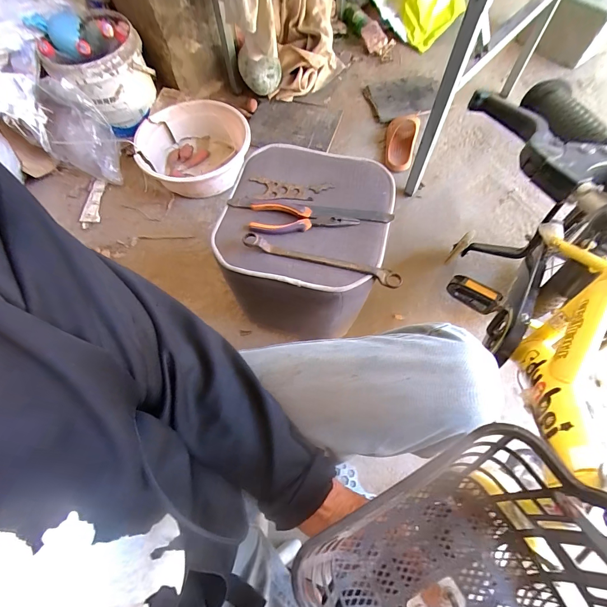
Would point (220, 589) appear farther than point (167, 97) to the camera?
No

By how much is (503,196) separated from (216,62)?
98.3cm

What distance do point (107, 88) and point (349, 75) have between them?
732mm

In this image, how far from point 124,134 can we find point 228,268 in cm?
70.2

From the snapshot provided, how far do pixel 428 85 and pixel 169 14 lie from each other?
78.4 centimetres

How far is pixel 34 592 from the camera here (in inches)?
6.83

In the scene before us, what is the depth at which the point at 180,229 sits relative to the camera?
911 mm

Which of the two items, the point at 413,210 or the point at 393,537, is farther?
the point at 413,210

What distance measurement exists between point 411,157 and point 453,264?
36.9cm

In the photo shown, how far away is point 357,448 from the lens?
34.1 cm

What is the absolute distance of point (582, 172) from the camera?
16.3 cm

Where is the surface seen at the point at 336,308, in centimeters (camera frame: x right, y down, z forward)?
(5.8, 0.8, 56.2)

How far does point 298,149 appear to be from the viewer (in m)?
0.613

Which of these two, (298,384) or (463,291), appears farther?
(463,291)

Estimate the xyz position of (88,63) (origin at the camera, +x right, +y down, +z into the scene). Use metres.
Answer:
(-0.511, -0.571, 0.750)

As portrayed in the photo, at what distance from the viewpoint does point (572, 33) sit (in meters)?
0.915

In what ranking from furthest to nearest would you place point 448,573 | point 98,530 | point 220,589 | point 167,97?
point 167,97 → point 448,573 → point 220,589 → point 98,530

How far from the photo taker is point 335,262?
515mm

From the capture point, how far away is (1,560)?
156mm

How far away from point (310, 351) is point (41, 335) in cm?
25.5

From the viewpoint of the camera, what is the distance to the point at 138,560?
0.695ft

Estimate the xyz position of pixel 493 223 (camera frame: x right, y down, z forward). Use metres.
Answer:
(0.543, -0.230, 0.903)

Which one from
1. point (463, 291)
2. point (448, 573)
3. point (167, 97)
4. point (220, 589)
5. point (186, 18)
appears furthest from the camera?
point (167, 97)
